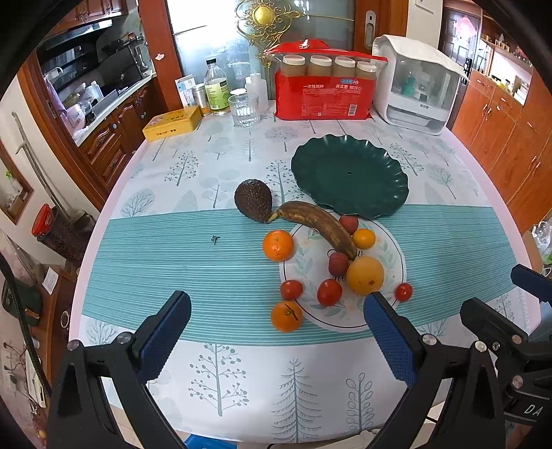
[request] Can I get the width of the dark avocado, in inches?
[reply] approximately 2.5 inches
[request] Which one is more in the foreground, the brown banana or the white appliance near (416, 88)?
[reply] the brown banana
